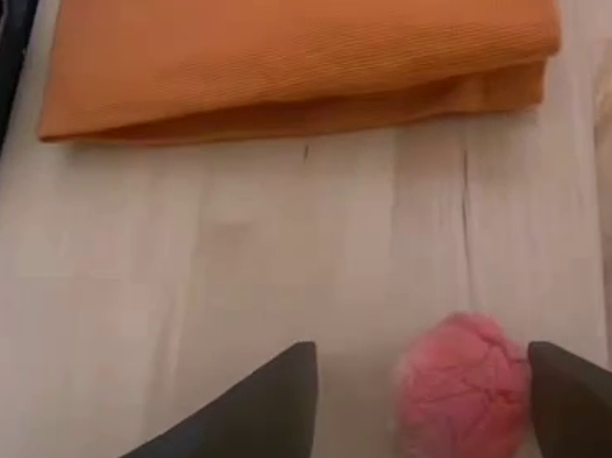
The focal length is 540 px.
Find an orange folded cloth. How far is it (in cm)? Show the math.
Pixel: (296, 43)
Opposite edges: (50, 56), (550, 56)
Size in pixels = 550 - 50 = 500 px
Real size: about 10.7 cm
Depth = focal length * real size / size in pixels = 540 * 10.7 / 500 = 11.6 cm
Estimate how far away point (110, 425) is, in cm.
10.4
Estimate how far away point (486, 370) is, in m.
0.09
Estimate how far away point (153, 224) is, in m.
0.12
